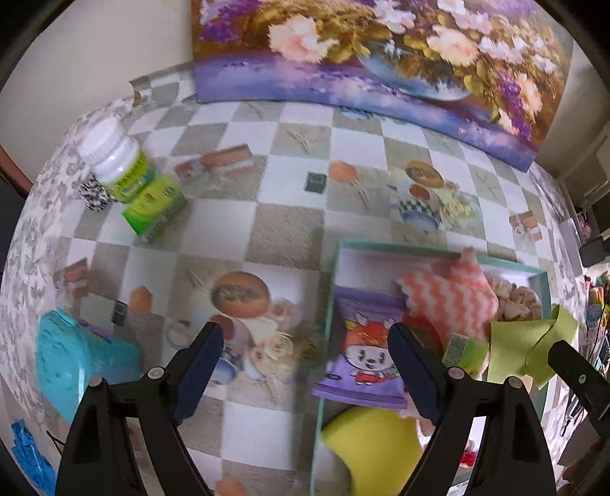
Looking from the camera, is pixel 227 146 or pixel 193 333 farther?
pixel 227 146

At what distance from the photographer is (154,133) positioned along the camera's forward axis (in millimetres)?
255

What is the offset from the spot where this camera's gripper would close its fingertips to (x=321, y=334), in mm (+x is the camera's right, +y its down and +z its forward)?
(15, 24, 53)

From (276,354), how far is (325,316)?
2.00 inches

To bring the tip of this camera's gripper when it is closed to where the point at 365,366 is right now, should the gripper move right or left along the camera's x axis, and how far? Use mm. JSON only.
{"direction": "right", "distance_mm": 39}

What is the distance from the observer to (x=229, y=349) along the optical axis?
0.18 meters

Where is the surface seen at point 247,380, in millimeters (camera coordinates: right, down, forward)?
(-46, 97, 170)

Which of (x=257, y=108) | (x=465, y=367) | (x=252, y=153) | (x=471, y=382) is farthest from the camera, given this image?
(x=257, y=108)

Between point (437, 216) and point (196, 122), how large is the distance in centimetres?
33.0

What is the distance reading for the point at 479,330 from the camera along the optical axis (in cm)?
16.0

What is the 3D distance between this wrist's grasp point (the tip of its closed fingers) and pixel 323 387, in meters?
0.05

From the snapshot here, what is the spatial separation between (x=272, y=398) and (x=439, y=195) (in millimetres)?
270

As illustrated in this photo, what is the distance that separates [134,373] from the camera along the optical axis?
0.497 ft

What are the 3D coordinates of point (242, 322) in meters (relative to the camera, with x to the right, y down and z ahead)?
(-0.051, 0.050, 0.184)

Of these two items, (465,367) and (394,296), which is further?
(394,296)

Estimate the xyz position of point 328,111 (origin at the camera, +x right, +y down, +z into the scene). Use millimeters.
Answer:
(33, -204, 268)

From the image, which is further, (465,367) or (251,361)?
(251,361)

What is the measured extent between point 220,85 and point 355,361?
1.209 ft

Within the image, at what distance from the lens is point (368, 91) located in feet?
0.80

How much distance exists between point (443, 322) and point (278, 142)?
0.25m

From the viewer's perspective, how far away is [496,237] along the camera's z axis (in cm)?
21.9

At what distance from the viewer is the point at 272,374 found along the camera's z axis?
172 mm

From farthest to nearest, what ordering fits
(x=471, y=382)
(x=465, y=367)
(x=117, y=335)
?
1. (x=117, y=335)
2. (x=465, y=367)
3. (x=471, y=382)

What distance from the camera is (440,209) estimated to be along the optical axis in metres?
0.23

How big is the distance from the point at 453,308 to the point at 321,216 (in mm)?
145

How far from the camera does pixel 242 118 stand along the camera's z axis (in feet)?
0.85

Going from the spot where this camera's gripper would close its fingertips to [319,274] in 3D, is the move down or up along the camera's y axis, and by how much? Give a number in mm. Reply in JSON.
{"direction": "up", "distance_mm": 24}
